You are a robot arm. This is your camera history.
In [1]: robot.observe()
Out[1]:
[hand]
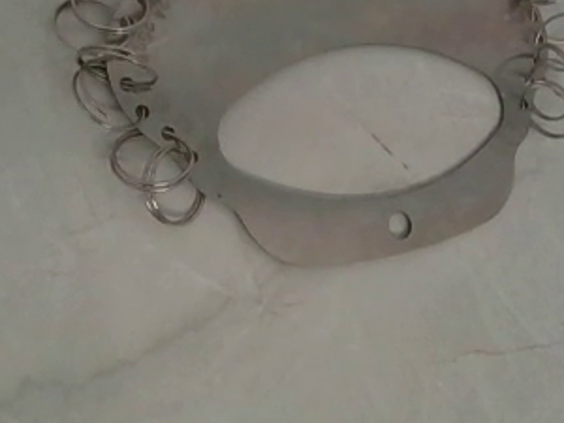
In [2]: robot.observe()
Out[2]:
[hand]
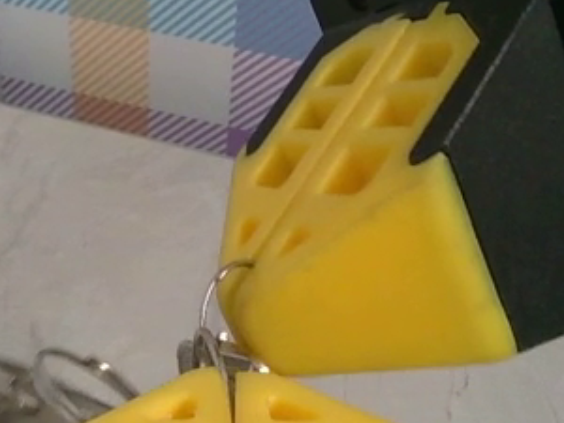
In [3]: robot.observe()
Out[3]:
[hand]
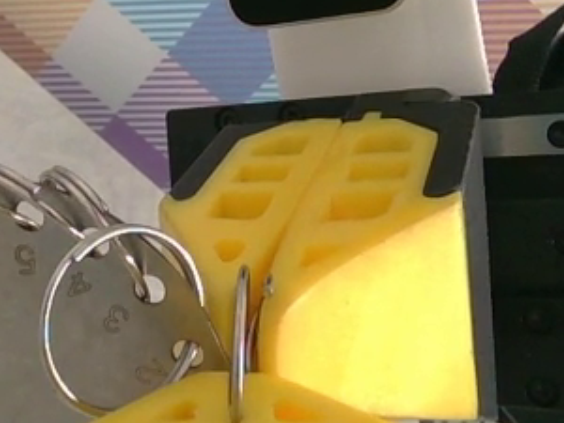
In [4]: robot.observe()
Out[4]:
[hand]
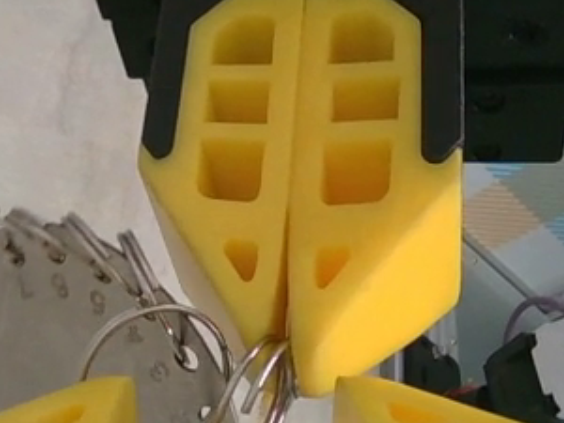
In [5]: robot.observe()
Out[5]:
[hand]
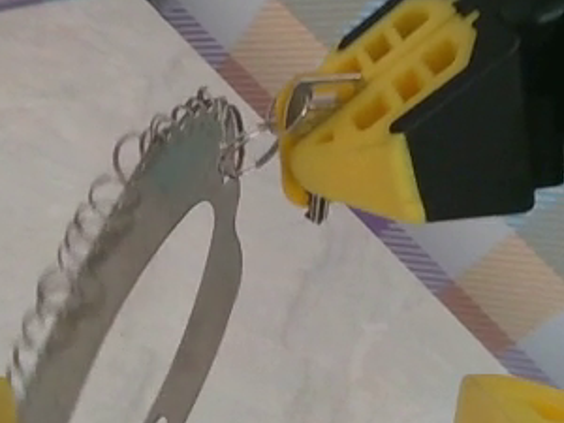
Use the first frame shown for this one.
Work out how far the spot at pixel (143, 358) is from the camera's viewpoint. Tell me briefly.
Close to 0.205 m.

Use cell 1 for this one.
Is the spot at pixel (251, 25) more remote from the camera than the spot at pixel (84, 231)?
Yes.

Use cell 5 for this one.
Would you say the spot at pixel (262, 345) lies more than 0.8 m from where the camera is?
No.

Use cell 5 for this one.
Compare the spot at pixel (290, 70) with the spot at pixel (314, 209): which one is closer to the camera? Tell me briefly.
the spot at pixel (314, 209)

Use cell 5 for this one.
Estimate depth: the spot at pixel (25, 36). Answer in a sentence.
Its depth is about 0.614 m.

